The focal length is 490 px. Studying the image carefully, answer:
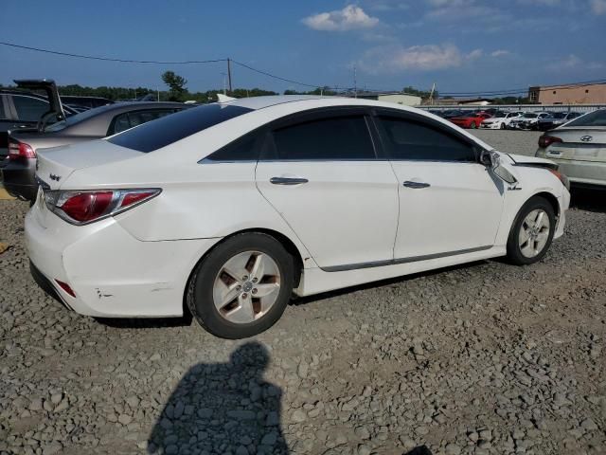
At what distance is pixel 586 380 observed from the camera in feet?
9.36

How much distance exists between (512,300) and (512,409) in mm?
1538

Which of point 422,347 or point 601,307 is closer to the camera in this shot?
point 422,347

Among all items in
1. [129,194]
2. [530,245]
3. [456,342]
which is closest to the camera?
[129,194]

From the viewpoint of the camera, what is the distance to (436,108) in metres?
57.3

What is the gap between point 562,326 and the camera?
352cm

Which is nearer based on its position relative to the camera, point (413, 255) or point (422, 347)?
point (422, 347)

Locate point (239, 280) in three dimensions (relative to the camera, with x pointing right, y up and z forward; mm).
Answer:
(-400, -329, 3074)

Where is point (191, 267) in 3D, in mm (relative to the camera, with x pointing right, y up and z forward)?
(-651, -236, 2877)

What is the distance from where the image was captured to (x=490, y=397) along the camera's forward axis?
267cm

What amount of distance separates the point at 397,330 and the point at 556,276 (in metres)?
1.99

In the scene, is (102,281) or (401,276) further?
(401,276)

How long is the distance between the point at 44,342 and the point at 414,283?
2.81 m

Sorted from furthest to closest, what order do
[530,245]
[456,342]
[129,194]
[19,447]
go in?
1. [530,245]
2. [456,342]
3. [129,194]
4. [19,447]

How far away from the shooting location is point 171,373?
2826 mm

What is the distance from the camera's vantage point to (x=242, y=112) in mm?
3340

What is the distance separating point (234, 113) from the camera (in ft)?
11.0

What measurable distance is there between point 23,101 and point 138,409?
23.9 ft

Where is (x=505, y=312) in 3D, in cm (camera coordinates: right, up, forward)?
(153, -64, 373)

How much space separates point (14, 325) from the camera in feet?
10.8

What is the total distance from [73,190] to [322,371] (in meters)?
1.75

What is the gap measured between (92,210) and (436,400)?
2.13 m

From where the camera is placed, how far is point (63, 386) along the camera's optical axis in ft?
8.75
